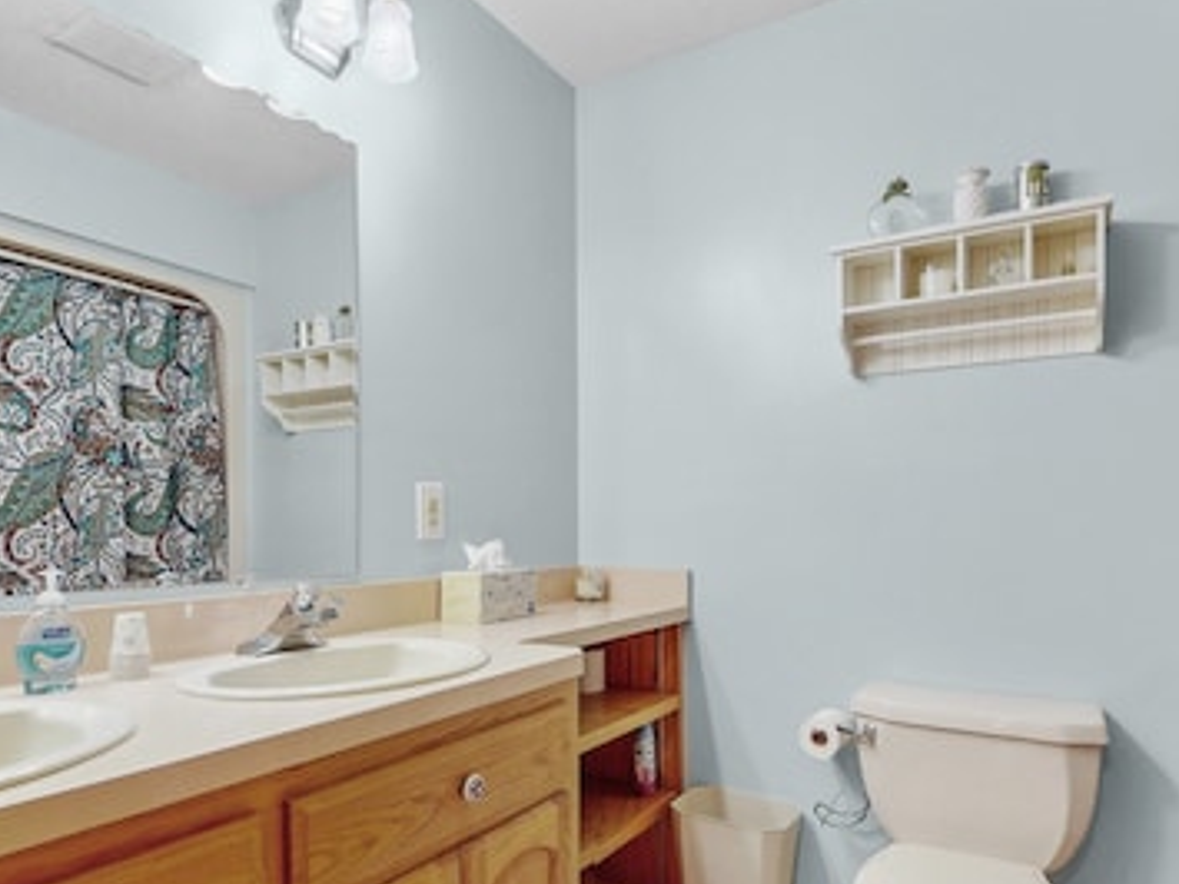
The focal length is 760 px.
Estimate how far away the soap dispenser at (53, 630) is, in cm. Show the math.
Edges: (49, 567), (49, 694)
Physical span ~ 17.4 cm
Apparent span = 694 - 567 = 127 px
Depth = focal length * physical span / apparent span = 760 * 17.4 / 127 = 104.1 cm
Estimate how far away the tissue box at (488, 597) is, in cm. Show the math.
Edges: (439, 598), (538, 596)
Physical span ~ 22.8 cm
Apparent span = sqrt((538 - 439)**2 + (598 - 596)**2) = 99 px
Depth = focal length * physical span / apparent span = 760 * 22.8 / 99 = 175.0 cm
